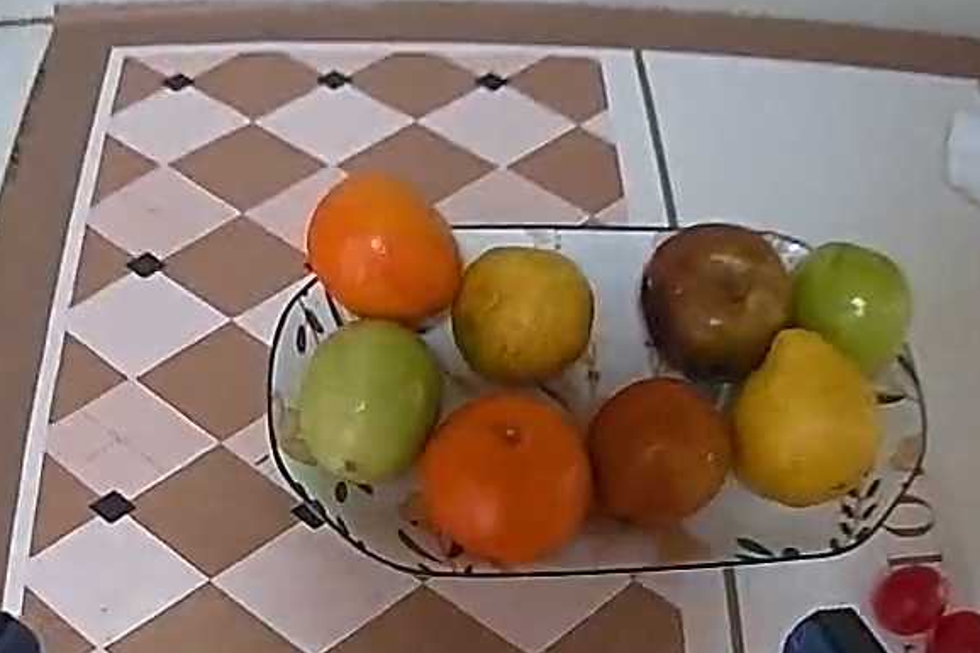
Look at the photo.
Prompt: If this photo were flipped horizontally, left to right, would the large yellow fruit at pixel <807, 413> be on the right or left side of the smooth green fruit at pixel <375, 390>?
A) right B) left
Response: B) left

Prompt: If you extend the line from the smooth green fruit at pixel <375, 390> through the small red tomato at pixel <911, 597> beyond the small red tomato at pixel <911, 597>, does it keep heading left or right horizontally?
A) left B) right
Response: B) right

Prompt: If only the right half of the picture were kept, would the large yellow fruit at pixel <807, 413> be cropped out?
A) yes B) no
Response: B) no

